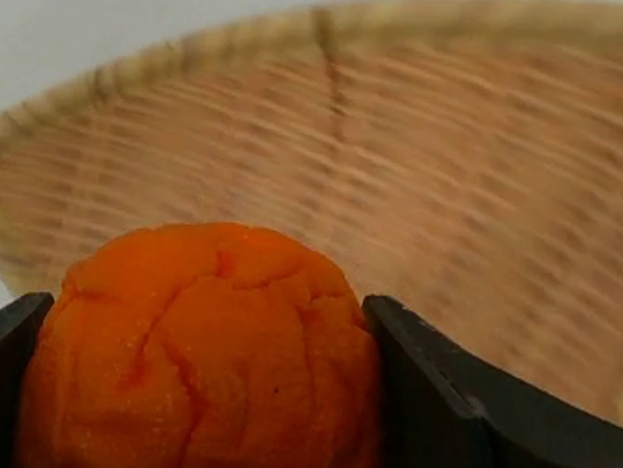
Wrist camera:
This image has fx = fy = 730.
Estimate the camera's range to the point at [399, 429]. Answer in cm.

11.9 cm

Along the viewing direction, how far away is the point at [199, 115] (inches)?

9.4 in

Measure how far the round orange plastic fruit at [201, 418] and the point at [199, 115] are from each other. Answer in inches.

6.1 in

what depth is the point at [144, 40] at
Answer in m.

0.271 m

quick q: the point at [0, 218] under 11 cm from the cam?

No

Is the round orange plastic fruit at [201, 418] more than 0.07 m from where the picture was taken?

Yes

